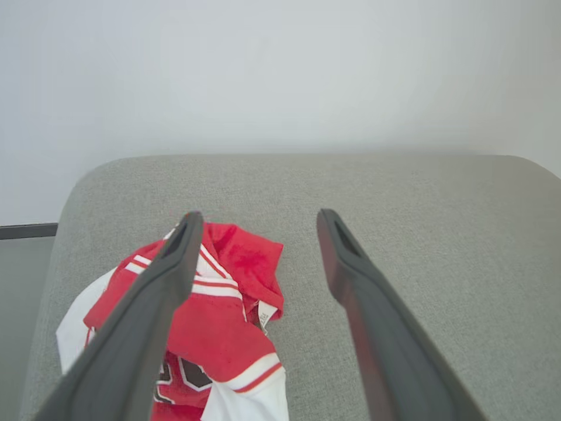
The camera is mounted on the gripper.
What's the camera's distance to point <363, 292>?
0.080 m

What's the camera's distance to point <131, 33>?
0.378 m

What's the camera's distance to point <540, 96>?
0.561 m

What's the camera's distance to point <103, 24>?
0.360 m

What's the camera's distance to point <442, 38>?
0.455 m

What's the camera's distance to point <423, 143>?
0.624 m

